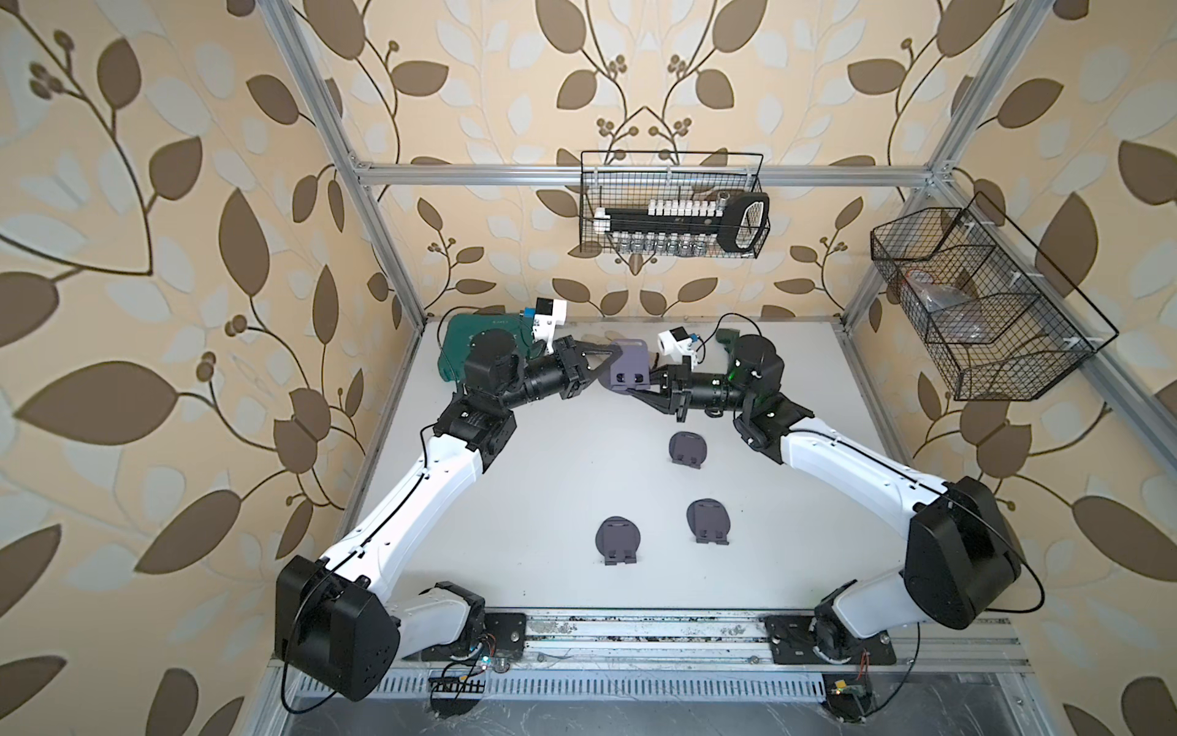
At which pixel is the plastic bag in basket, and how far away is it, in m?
(956, 315), 0.713 m
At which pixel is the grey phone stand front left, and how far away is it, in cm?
(617, 539), 85.5 cm
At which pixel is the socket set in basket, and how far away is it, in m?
(736, 221), 0.847 m
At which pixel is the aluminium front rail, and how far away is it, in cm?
(549, 642), 76.9 cm
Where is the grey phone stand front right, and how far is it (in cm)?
(707, 519), 88.0 cm
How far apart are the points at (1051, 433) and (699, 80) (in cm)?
82.2
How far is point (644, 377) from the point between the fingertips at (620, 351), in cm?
5.3
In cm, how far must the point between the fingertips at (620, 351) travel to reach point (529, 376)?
14.7
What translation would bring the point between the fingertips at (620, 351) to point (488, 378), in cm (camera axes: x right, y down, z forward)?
-16.1, 3.5, -14.2
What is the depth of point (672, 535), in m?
0.86
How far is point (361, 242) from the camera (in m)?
1.01
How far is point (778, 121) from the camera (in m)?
0.86
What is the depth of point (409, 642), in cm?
52.6
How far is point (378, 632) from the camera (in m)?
0.41
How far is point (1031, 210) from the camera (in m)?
0.74
